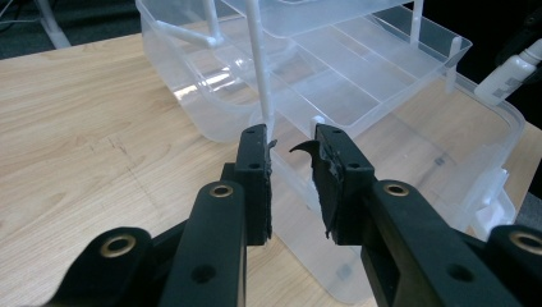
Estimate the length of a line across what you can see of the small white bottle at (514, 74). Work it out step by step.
Real span: about 2.9 cm
Endpoints: (505, 62), (522, 83)
Span in the image = sqrt((522 - 505)^2 + (83 - 62)^2) = 27 px
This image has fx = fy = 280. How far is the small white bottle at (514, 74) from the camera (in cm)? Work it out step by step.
Depth = focal length * real span / span in the image = 280 * 2.9 / 27 = 30.1 cm
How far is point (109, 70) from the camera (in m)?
0.398
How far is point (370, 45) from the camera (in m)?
0.341
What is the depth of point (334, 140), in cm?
9.8
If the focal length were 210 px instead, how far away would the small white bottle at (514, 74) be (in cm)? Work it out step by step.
Depth = focal length * real span / span in the image = 210 * 2.9 / 27 = 22.6 cm
